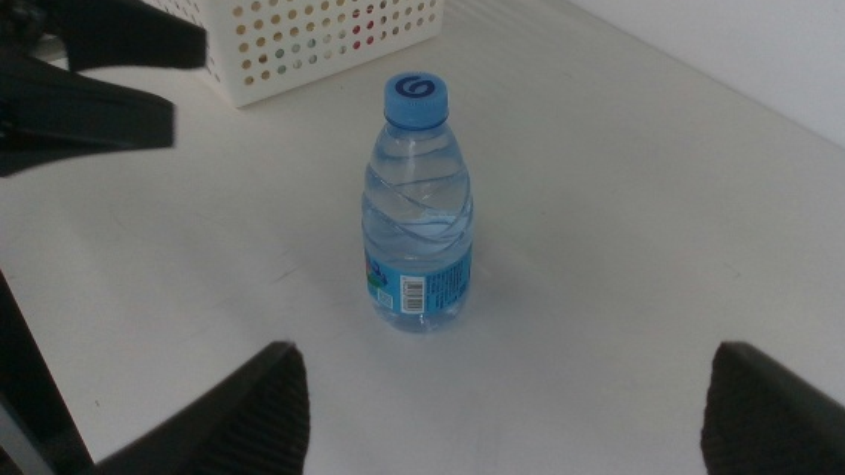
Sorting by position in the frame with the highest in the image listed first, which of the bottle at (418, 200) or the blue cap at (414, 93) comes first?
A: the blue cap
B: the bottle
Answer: A
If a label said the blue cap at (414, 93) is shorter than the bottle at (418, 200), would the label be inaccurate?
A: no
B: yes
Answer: A
